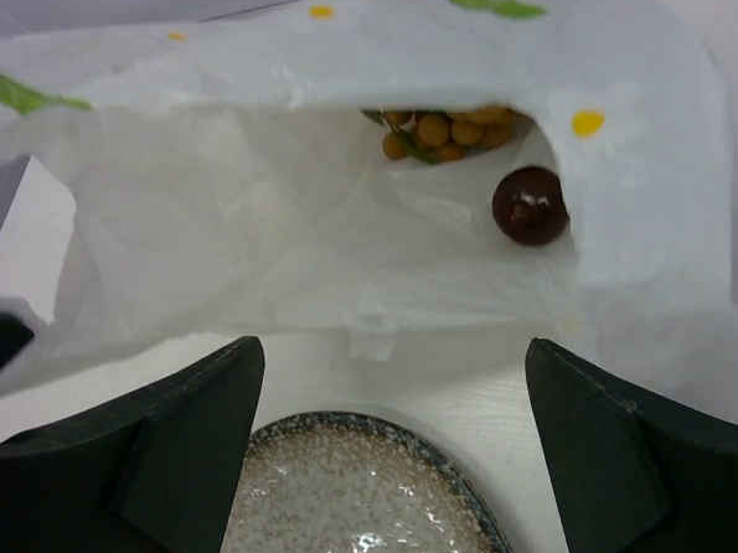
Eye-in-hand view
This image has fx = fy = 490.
which direction does the plastic bag at (370,237) need to be dragged to reach the maroon ball at (530,213), right or left? Answer: right
Would the fingertips overshoot the level of the maroon ball at (530,213) were the gripper moved 10 cm forward along its axis? Reply YES or NO. Answer: NO
Is a 50 cm forward movement of the gripper going to undershoot the plastic bag at (370,237) with the fingertips? Reply YES or NO. Answer: NO
